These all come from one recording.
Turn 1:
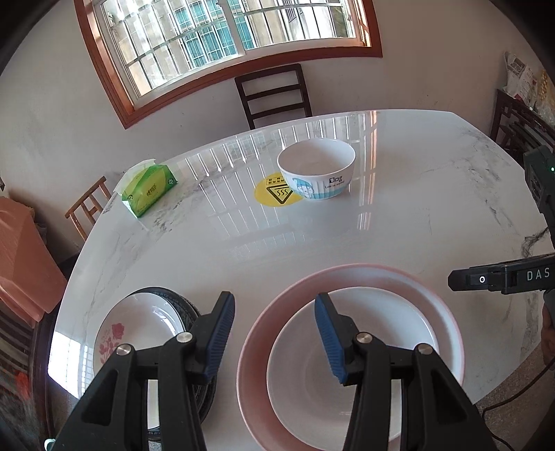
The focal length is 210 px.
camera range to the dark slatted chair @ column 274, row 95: 93.1 centimeters.
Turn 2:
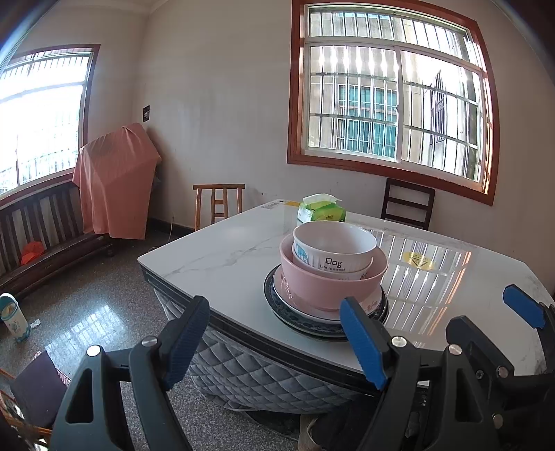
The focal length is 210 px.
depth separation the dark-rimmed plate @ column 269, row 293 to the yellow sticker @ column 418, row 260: 16.6 centimeters.
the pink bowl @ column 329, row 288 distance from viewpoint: 22.7 centimeters.
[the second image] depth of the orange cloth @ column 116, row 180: 154.1 centimeters.
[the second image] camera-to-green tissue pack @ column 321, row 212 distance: 64.8 centimeters.
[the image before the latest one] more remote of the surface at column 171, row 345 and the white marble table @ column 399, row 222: The white marble table @ column 399, row 222.
